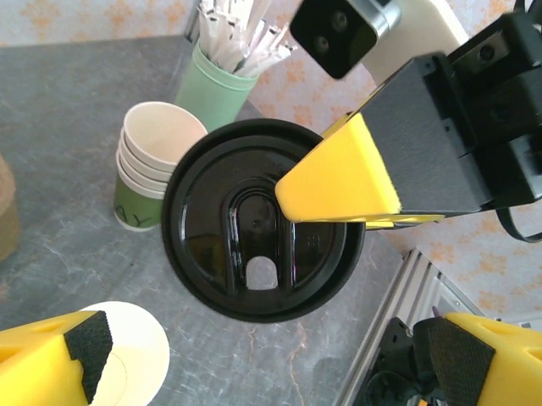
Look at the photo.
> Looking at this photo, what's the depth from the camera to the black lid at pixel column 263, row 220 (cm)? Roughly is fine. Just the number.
14
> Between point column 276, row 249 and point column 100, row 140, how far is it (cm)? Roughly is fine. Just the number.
45
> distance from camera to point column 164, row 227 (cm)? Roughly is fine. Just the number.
14
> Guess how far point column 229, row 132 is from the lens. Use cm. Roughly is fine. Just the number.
14
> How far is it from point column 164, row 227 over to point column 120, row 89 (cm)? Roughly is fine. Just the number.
52
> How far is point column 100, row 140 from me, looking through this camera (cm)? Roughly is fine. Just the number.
49
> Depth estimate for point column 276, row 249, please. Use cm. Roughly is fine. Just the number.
14
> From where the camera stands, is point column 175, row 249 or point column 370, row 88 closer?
point column 175, row 249
